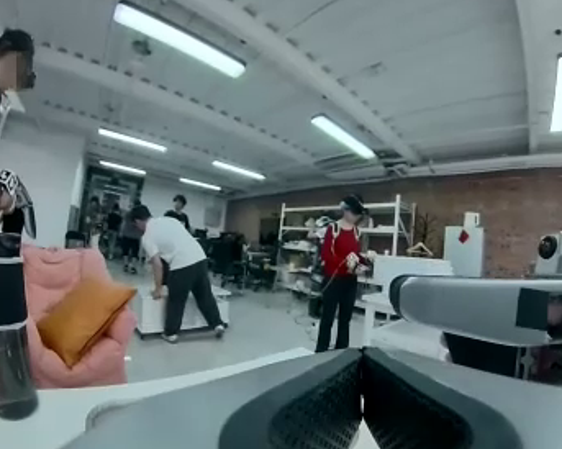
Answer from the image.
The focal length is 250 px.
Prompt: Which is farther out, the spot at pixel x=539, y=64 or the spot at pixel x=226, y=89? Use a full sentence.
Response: Checking the spot at pixel x=539, y=64 against the spot at pixel x=226, y=89, the farther from the camera turns out to be the spot at pixel x=226, y=89.

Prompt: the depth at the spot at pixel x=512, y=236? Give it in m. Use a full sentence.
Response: The camera is separated from the spot at pixel x=512, y=236 by 2.55 meters.

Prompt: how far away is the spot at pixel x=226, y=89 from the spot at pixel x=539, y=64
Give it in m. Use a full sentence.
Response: The segment joining the spot at pixel x=539, y=64 and the spot at pixel x=226, y=89 has a length of 3.61 meters.

